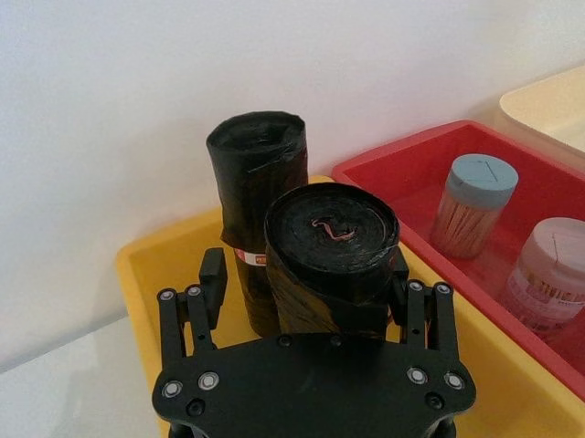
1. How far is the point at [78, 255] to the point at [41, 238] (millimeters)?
27 millimeters
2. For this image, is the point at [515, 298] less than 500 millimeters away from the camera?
yep
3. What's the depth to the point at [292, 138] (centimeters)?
16.7 centimeters
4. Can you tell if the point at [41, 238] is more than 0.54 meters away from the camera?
nope
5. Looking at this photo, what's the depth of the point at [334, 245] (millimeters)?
118 millimeters
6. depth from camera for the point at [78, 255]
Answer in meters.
0.254 meters
